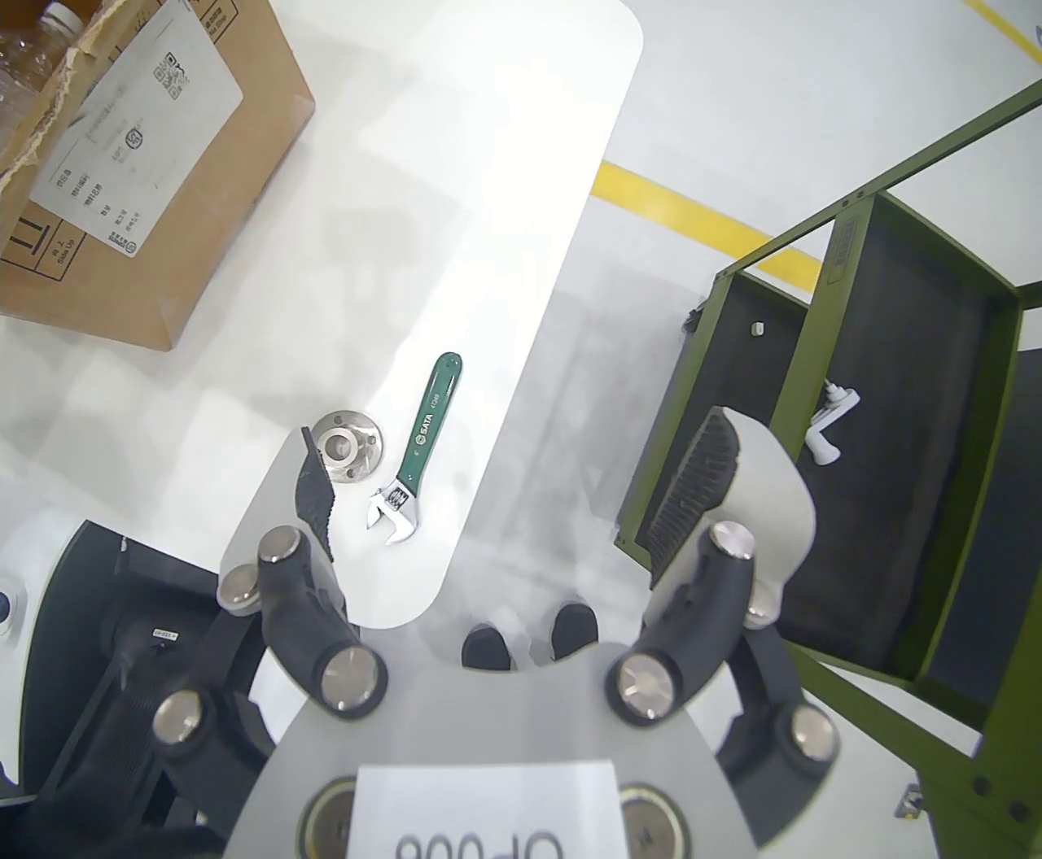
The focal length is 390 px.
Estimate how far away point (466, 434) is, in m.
0.313
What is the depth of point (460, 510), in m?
0.311
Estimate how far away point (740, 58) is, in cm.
101.3
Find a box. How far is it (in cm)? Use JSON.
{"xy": [85, 260], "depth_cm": 20.3}
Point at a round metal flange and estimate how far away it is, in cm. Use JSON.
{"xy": [348, 442], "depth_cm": 30.6}
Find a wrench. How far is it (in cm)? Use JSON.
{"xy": [396, 502], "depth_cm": 30.4}
